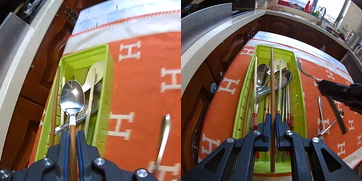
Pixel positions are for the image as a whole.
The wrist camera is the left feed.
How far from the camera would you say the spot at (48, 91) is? Maybe 43.0 cm.
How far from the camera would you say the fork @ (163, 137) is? Maybe 17.1 cm.
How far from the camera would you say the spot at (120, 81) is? Maybe 25.1 cm.
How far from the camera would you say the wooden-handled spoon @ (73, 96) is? Maybe 15.5 cm.
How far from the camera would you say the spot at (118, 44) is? Maybe 29.2 cm.
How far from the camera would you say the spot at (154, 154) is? Maybe 16.7 cm.
